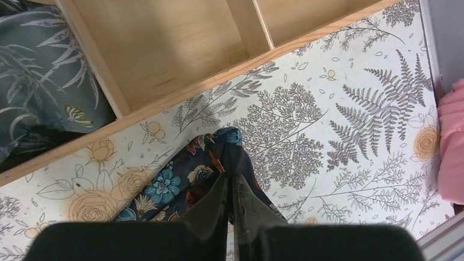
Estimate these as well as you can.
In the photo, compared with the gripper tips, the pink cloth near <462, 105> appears higher.
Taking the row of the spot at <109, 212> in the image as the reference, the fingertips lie above it.
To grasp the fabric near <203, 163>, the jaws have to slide left.
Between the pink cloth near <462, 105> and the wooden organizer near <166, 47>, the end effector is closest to the wooden organizer.
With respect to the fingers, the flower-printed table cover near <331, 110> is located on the right.
